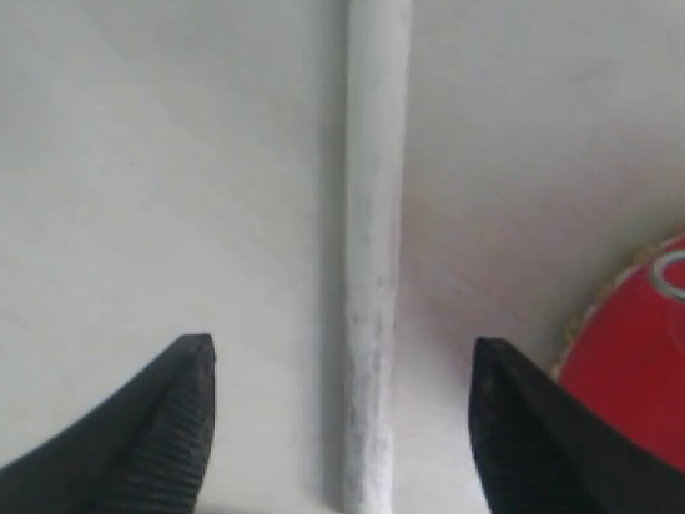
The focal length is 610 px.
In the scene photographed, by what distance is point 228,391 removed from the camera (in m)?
0.176

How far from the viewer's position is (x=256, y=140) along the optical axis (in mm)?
149

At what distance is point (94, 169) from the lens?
0.144 meters

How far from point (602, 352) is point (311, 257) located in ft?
0.261

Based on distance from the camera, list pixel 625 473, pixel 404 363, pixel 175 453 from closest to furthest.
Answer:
pixel 625 473 → pixel 175 453 → pixel 404 363

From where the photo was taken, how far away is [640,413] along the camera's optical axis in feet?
0.476

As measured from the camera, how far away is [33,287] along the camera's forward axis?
0.498 feet

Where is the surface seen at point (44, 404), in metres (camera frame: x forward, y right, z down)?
(0.165, -0.078, 0.038)

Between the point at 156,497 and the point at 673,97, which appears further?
the point at 673,97

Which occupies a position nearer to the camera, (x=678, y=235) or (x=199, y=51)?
(x=199, y=51)

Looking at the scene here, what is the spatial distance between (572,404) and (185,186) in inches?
3.93

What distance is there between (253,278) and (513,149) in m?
0.078

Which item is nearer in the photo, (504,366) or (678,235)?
(504,366)

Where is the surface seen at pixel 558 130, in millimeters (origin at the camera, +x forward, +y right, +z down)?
(166, 59, -35)

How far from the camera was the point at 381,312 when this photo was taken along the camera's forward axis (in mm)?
169

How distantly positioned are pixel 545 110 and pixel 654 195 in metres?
0.047

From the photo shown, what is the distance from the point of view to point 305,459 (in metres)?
0.191

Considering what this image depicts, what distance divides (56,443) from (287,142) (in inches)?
3.57

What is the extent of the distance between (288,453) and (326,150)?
0.093m

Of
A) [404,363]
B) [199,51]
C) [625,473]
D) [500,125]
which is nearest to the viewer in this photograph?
[625,473]

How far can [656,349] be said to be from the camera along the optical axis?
0.479 ft

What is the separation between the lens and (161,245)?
15.4 cm

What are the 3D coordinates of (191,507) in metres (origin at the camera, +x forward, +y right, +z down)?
(0.108, -0.026, 0.042)
